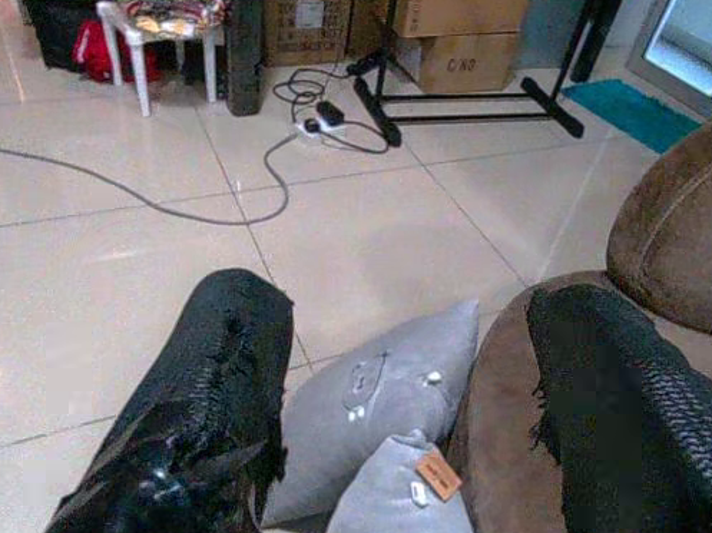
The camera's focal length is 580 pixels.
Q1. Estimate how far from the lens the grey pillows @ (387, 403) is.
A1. It's roughly 67.4 centimeters from the lens.

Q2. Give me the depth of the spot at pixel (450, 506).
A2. About 56.3 centimeters.

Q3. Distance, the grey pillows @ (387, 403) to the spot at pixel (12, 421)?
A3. roughly 66.8 centimeters

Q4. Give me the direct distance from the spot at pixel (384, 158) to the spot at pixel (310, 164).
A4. Just about 21.8 centimeters.

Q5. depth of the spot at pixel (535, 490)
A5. Roughly 56.4 centimeters.

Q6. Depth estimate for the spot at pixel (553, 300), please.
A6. 9.7 centimeters from the camera.

